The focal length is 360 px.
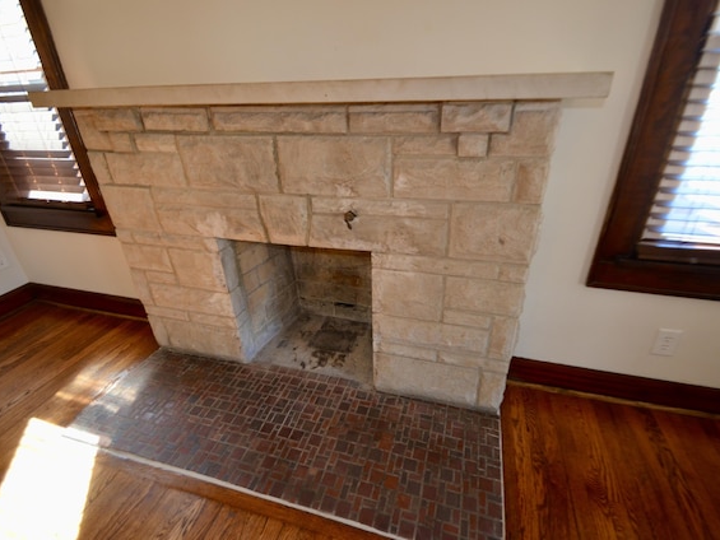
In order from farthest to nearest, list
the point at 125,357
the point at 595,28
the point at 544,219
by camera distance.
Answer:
the point at 125,357
the point at 544,219
the point at 595,28

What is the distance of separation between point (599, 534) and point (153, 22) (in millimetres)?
2507

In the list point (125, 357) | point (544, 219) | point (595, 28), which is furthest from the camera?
point (125, 357)

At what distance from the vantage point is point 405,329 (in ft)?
4.87

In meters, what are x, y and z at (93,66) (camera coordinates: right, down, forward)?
(-1.23, -0.94, 1.67)

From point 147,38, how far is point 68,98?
417mm

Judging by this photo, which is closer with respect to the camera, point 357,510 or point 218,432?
point 357,510

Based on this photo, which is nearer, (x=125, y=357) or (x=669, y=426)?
(x=669, y=426)

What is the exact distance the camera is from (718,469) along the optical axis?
4.40ft

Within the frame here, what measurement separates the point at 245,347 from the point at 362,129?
126 cm

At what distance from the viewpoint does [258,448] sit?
144cm

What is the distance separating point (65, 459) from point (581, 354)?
2.25 meters

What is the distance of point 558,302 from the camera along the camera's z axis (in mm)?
1552

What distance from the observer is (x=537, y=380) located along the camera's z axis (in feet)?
5.67

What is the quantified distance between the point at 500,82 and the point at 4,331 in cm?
308

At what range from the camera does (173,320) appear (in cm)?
190

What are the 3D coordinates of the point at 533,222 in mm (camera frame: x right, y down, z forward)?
(572, -157, 1171)

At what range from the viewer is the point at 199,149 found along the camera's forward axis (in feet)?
4.64

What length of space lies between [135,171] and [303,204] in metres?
0.79

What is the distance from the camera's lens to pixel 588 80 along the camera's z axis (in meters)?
0.90

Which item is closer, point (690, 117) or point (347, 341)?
point (690, 117)

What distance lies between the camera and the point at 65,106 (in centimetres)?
138

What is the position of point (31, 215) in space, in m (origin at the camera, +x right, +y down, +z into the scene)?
(-2.04, -0.34, 2.24)
